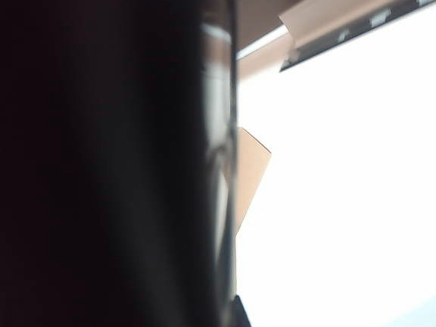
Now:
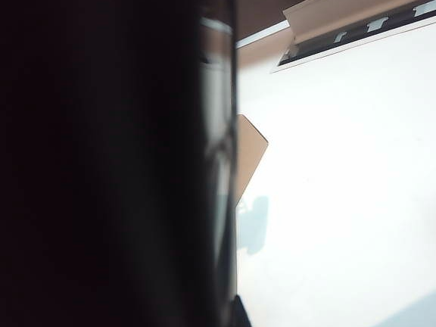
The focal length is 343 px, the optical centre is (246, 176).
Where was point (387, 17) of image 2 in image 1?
[389, 11]
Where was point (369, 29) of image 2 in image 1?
[373, 24]
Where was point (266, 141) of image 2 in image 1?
[269, 152]
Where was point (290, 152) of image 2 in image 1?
[293, 161]
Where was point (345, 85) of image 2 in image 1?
[347, 86]
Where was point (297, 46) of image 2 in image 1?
[297, 50]
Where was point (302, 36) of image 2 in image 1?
[302, 40]
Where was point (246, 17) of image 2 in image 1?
[246, 24]
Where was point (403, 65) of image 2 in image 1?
[406, 60]
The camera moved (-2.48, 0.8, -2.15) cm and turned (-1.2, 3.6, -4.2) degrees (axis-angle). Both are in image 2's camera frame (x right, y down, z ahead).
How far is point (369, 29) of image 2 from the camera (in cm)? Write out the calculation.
In image 1: (373, 24)
Lens distortion: small
With the camera's turn undone = (373, 24) rotated by (1.2, -3.6, 4.2) degrees = (361, 28)
Shift in x = 361 - 369 = -8 px, too small to triangulate
Depth ≈ 53.6 cm
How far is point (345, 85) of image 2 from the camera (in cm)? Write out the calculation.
In image 1: (347, 86)
Lens distortion: small
With the camera's turn undone = (347, 86) rotated by (1.2, -3.6, 4.2) degrees = (331, 87)
Shift in x = 331 - 345 = -14 px
Pixels from centre = 331 - 246 = 85 px
Depth = (focal length · move right - pixels from centre · move ahead) / shift = (343 · (-2.48) - 85 · (-2.15)) / (-14) = (-850.64 - (-182.75)) / (-14) = -667.89 / (-14) = 47.7 cm
